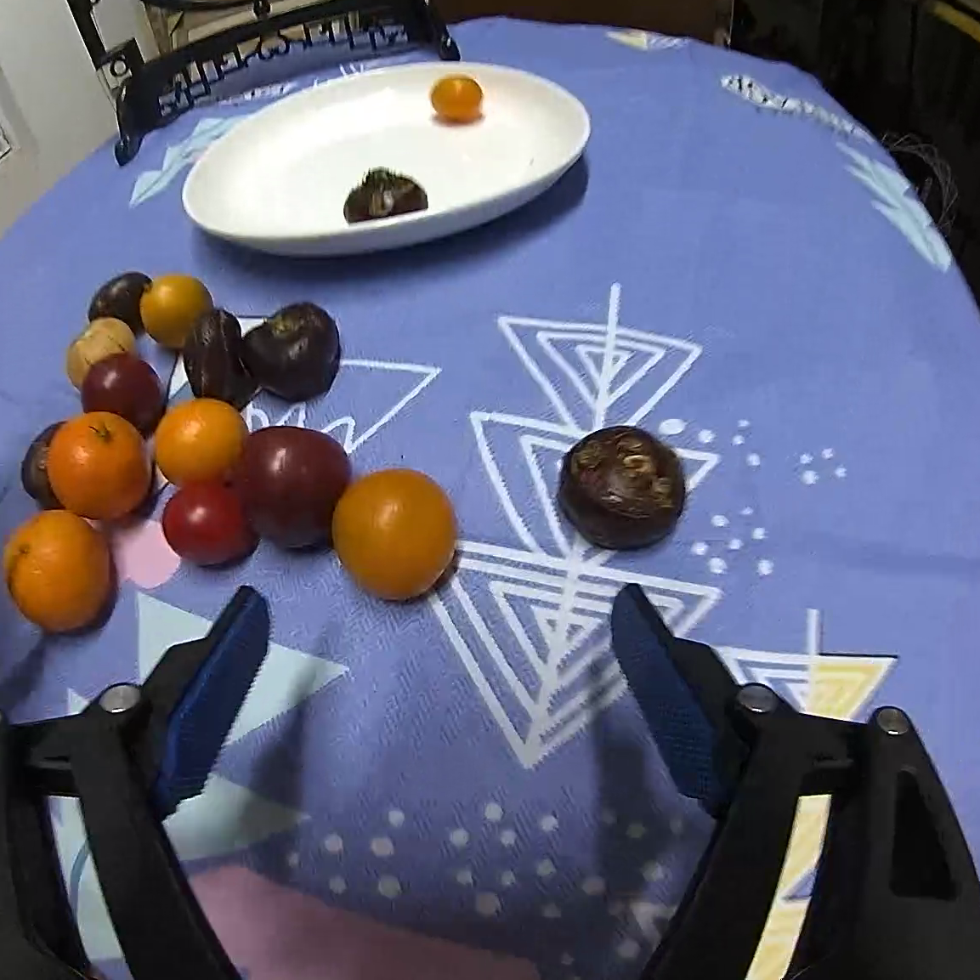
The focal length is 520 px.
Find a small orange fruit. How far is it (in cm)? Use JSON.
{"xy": [393, 529], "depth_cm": 14.0}
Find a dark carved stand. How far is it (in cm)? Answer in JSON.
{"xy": [393, 14], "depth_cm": 43.3}
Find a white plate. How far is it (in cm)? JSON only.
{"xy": [270, 187], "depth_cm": 30.2}
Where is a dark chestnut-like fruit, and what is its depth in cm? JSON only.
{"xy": [620, 490], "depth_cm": 14.8}
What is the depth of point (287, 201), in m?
0.29
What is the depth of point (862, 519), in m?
0.15
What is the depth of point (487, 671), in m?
0.14
